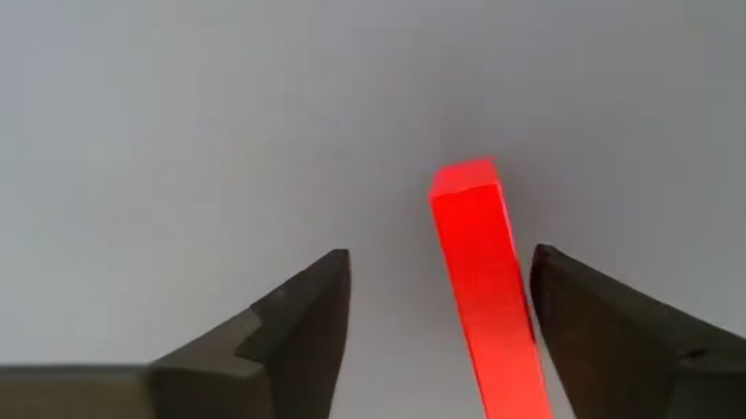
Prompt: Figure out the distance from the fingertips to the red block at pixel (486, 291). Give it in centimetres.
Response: Around 1.4 cm to the red block at pixel (486, 291).

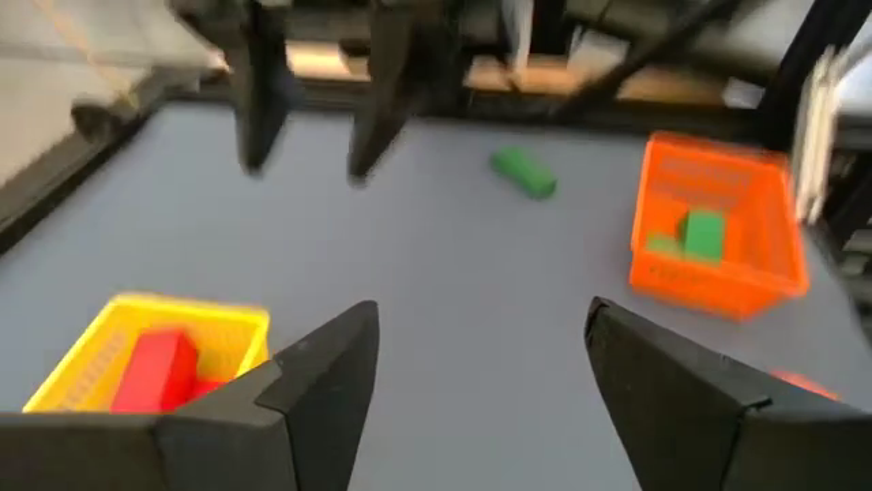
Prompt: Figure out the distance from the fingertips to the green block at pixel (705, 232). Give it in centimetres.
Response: Around 34.8 cm to the green block at pixel (705, 232).

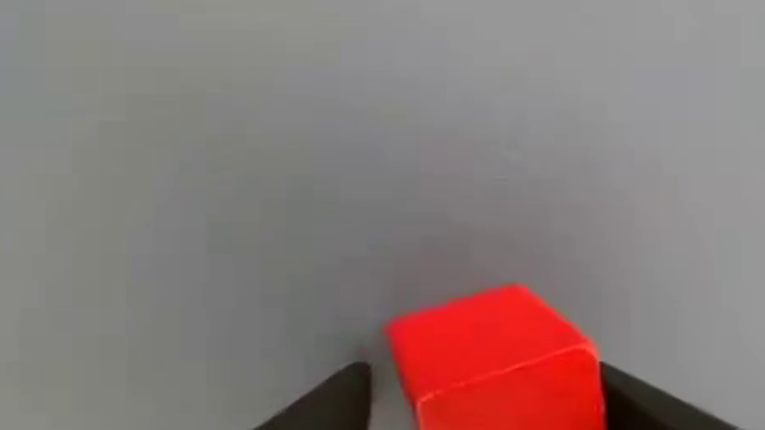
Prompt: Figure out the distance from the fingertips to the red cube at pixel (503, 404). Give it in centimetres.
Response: Around 3.2 cm to the red cube at pixel (503, 404).

